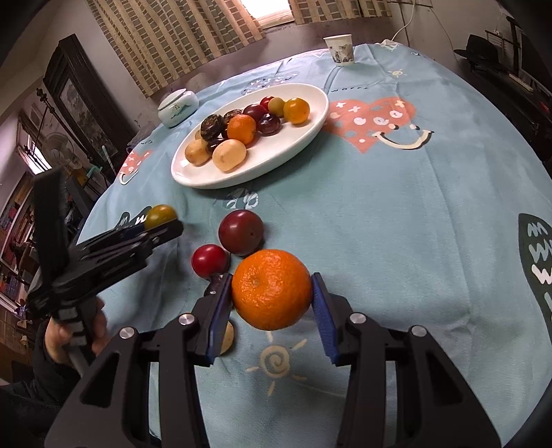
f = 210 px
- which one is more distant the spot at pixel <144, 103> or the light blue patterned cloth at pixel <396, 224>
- The spot at pixel <144, 103>
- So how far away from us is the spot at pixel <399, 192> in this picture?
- 16.6 cm
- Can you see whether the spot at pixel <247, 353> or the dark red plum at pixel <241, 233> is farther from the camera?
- The dark red plum at pixel <241, 233>
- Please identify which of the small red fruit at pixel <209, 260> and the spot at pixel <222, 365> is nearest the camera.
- The spot at pixel <222, 365>
